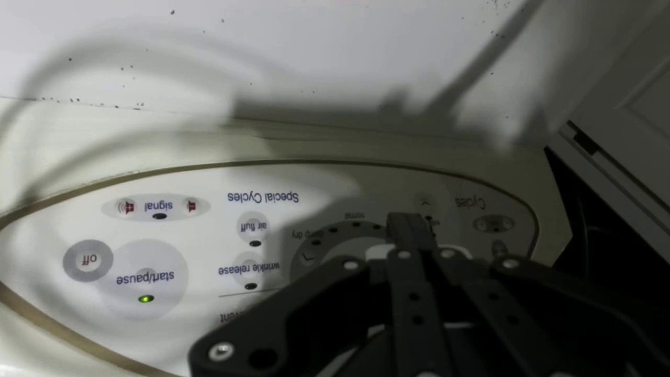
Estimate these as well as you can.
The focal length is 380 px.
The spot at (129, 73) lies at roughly 7.5 in from the camera.
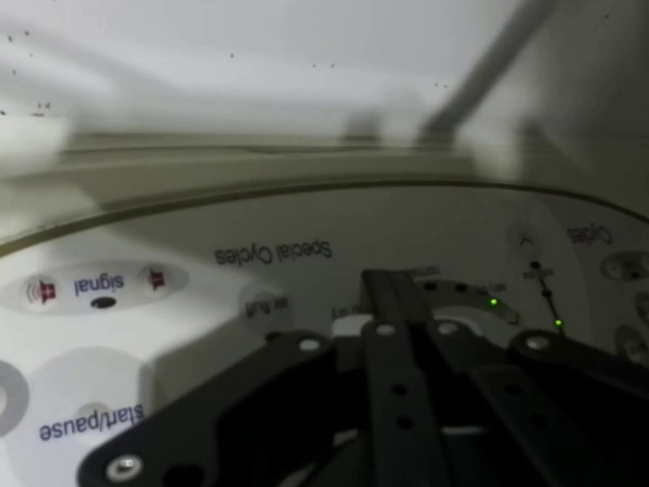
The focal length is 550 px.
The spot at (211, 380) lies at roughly 4.2 in from the camera.
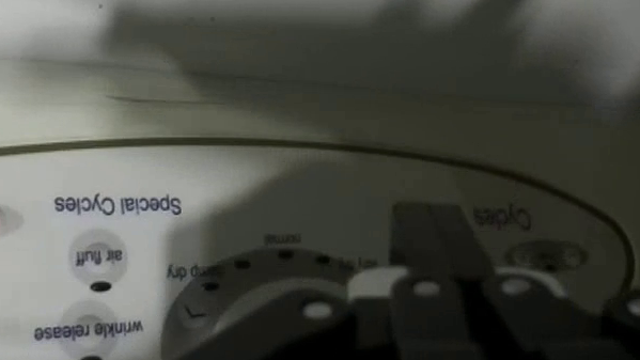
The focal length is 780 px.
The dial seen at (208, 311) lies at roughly 10.1 in from the camera.
